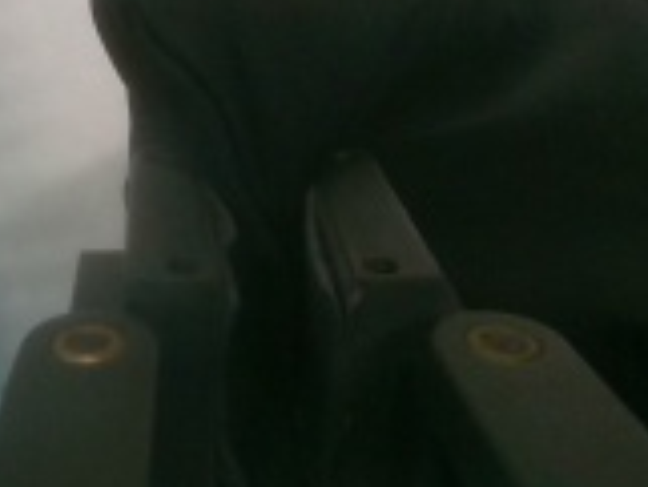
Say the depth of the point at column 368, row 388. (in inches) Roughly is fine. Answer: 3
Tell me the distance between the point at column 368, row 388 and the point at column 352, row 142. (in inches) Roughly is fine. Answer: 2
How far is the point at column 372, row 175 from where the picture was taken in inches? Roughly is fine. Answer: 4
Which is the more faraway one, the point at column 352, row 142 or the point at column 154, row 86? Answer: point at column 352, row 142
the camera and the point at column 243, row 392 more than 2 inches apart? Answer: yep
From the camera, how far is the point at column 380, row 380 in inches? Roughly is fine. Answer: 3
